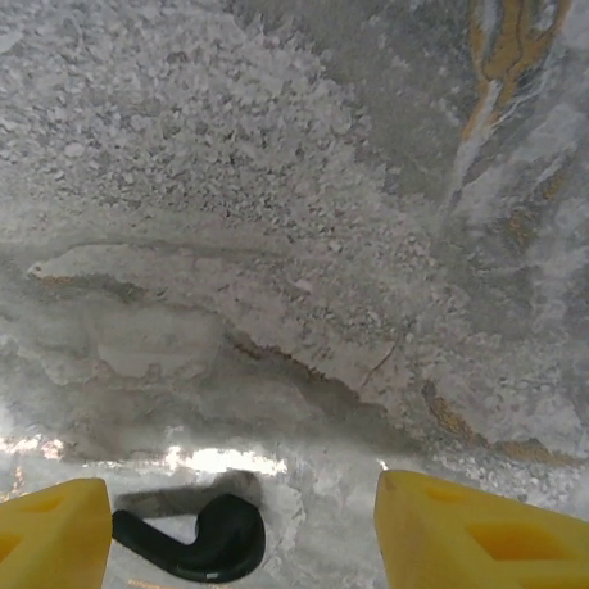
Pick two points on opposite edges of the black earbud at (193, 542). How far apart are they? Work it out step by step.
Real size ≈ 2.7 cm
Edges: (134, 552), (264, 531)
Apparent size = √((264 - 134)² + (552 - 531)²) = 132 px
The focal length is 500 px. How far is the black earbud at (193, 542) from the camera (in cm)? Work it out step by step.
Distance = focal length · real size / apparent size = 500 · 2.7 / 132 = 10.2 cm
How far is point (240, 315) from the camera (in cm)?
9.7
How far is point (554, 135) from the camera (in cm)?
8.9
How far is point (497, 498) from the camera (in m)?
0.077
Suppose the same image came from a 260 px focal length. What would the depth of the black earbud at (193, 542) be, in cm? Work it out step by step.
Distance = focal length · real size / apparent size = 260 · 2.7 / 132 = 5.3 cm
